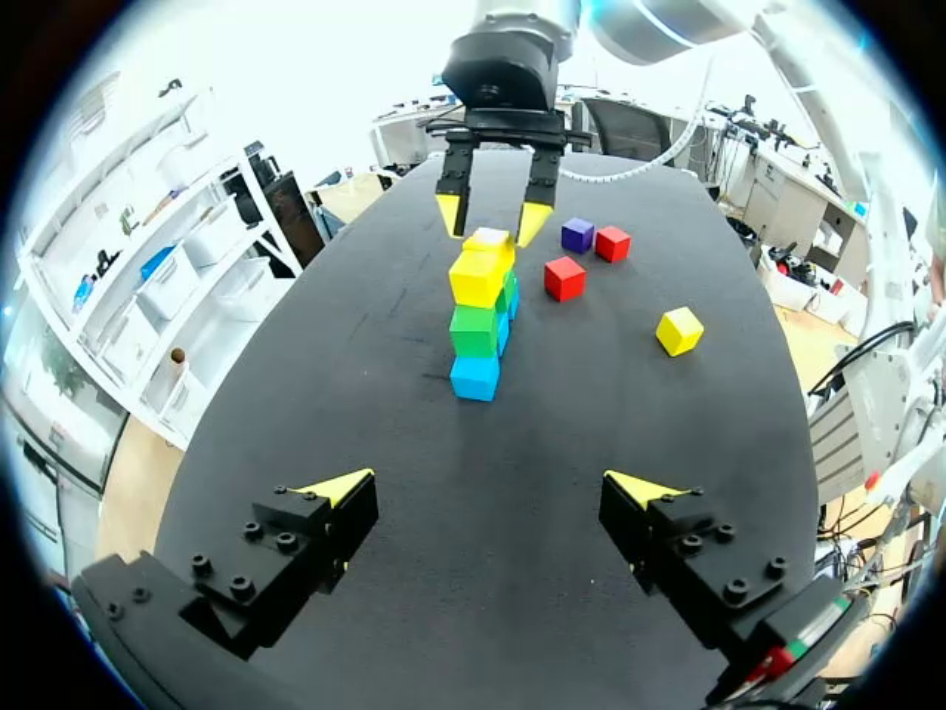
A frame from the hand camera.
### Which side of the blue cube at <475, 376>, left or right, should a spoon go if it must sit between the blue cube at <475, 376> and the yellow cube at <677, 332> in the picture?
A. right
B. left
A

### Turning the picture 90 degrees anticlockwise into portrait, which half would hold the yellow cube at <677, 332>, the bottom or top?
A. top
B. bottom
A

### Were both items moved onto the same ray from the camera without changing their distances, which would be the occluder, the purple cube at <577, 230> or the blue cube at <475, 376>?
A. the blue cube
B. the purple cube
A

